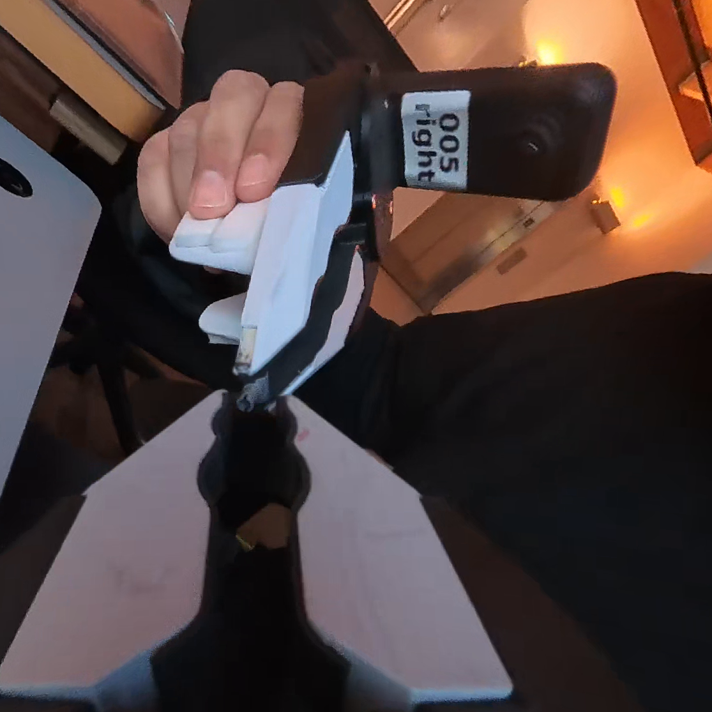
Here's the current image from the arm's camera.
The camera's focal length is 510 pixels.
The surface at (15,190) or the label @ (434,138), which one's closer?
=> The label @ (434,138)
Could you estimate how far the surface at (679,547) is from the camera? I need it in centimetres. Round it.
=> About 24 centimetres
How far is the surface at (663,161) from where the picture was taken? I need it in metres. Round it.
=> About 6.05 metres
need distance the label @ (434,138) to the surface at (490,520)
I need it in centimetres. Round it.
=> About 18 centimetres
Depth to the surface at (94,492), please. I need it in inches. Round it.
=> About 3 inches
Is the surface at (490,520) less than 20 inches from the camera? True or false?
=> True
